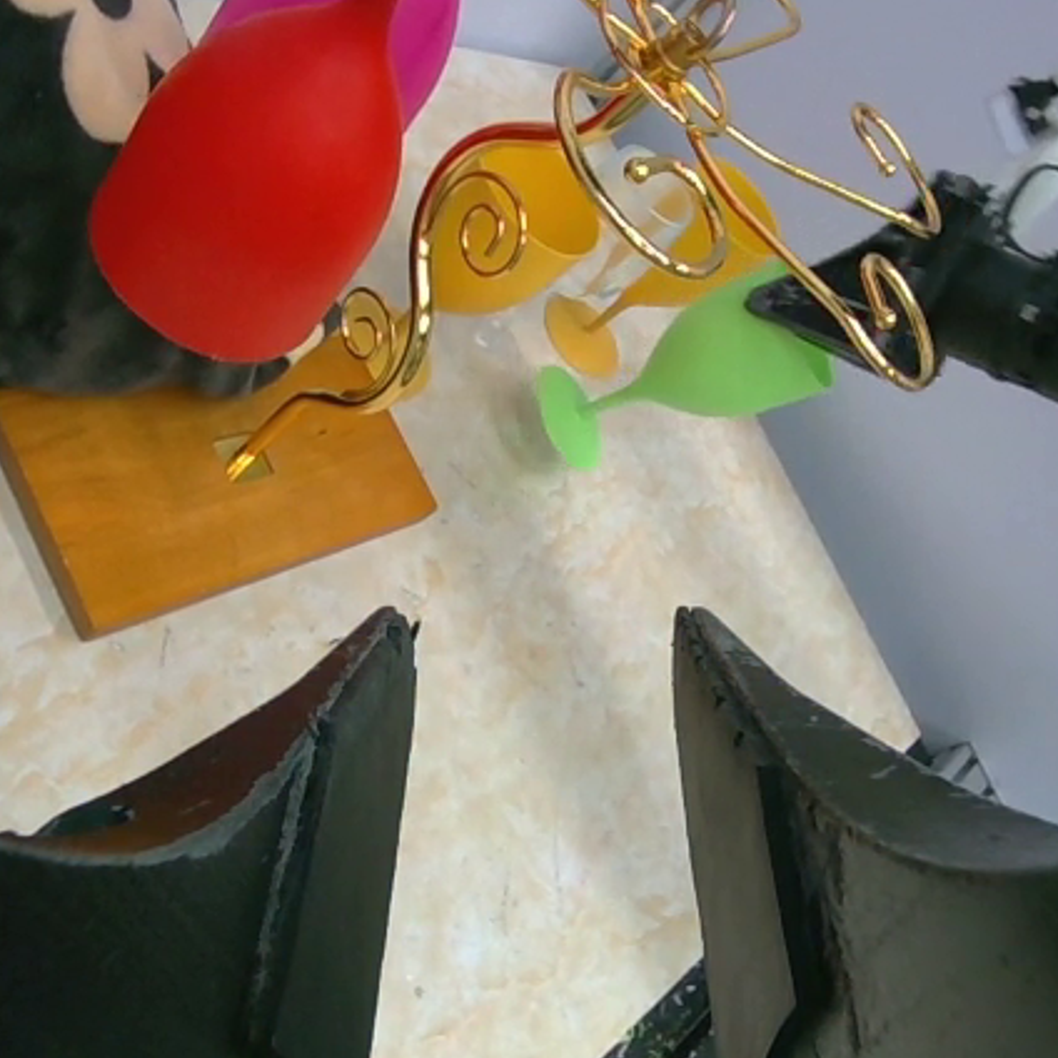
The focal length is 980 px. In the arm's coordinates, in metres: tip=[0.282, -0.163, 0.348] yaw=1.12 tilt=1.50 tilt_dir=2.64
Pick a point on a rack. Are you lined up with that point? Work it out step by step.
Rack: pixel (388, 375)
Spot straight below the gripper: (39, 954)
Gap right in the image ~ 0.047 m
Gap up in the image ~ 0.212 m
Image right, in the arm's axes = (cos(yaw), sin(yaw)) = (cos(1.12), sin(1.12)) = (0.436, 0.900)
Image up, in the arm's axes = (-sin(yaw), cos(yaw)) = (-0.900, 0.436)
Move = gap right * image right + gap up * image up = 0.047 * (0.436, 0.900) + 0.212 * (-0.900, 0.436) = (-0.170, 0.135) m
Goal = tip + move = (0.282, -0.163) + (-0.170, 0.135) = (0.112, -0.028) m
Length of the move = sqrt((-0.170)**2 + 0.135**2) = 0.217 m
Lined up (within 0.02 m)? 0.217 >= 0.02, so no
